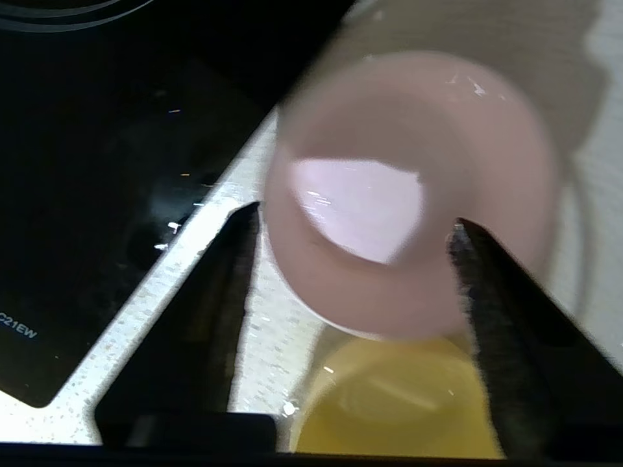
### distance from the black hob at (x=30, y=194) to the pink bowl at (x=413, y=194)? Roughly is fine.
19 centimetres

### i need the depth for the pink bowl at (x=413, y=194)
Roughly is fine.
22 centimetres

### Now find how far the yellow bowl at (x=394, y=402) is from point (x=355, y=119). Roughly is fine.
17 centimetres

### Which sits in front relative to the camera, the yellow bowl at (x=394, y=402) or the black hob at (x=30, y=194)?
The black hob

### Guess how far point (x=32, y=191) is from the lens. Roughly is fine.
20 centimetres

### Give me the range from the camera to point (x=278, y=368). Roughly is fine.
25 centimetres

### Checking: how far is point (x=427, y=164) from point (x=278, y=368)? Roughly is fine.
14 centimetres

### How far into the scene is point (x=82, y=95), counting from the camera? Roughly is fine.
19 centimetres

